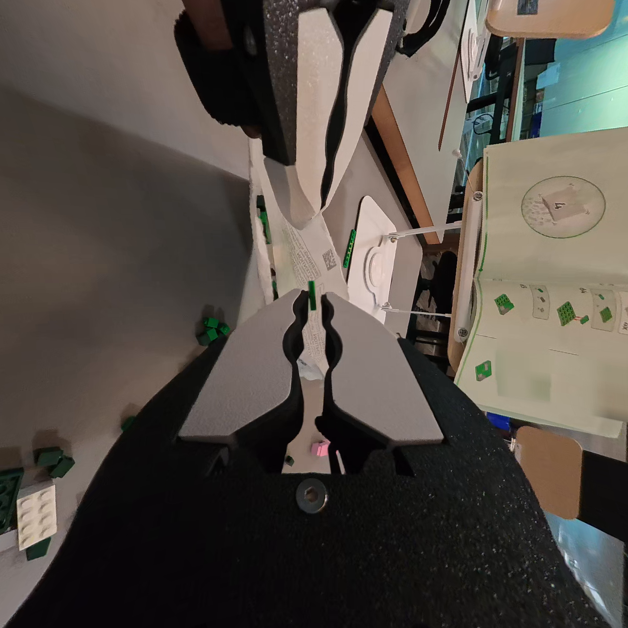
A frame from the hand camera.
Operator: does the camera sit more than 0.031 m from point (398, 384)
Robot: yes
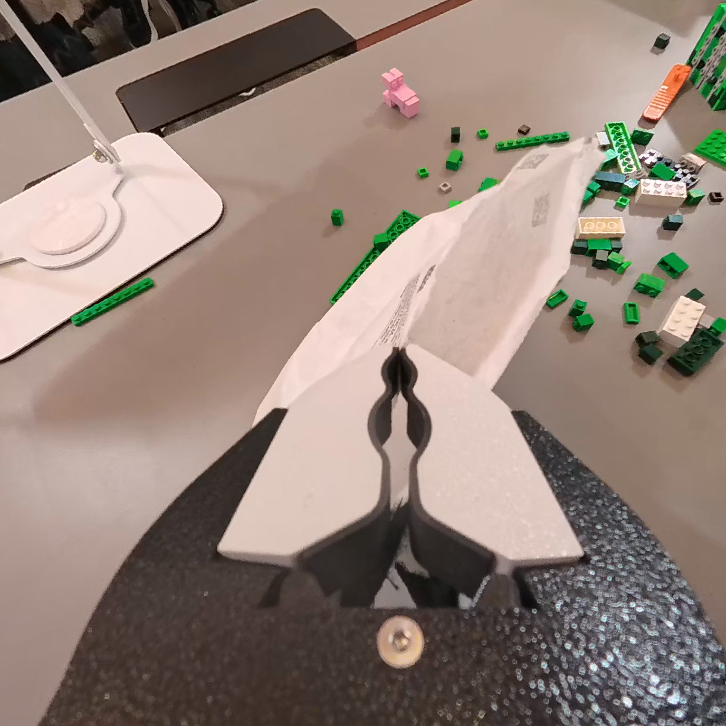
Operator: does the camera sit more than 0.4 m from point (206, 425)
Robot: no
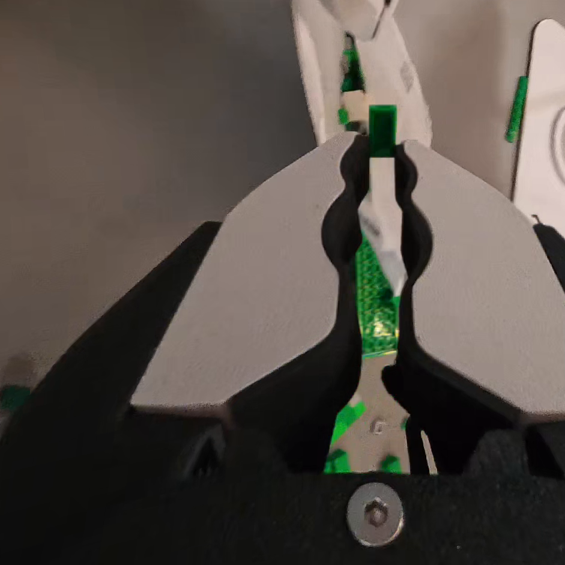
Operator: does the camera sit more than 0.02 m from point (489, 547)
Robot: yes
